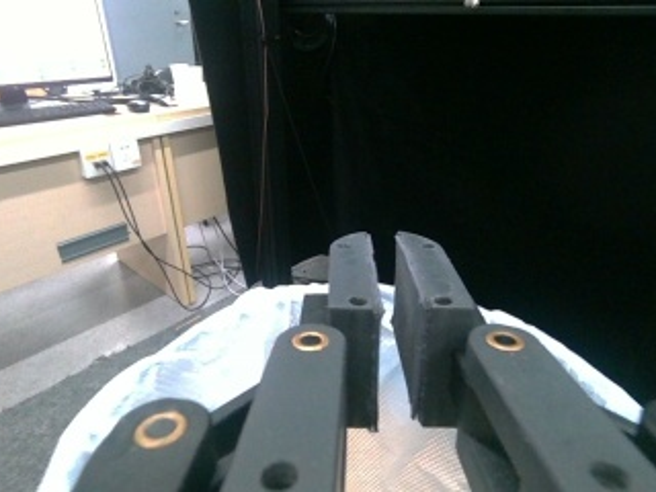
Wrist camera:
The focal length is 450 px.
What's the range from the camera to the spot at pixel (480, 74)? Reply in plain English. -> Looks like 1.00 meters.
How far back from the lens is the spot at pixel (76, 353)? Reply in plain English. -> Approximately 1.49 meters.
how far away is the spot at pixel (525, 44) from the camera in this shot
Reply in plain English. -> That's 0.91 meters.
depth from camera for the spot at pixel (44, 50)
Reply in plain English. -> I'd estimate 1.44 meters.
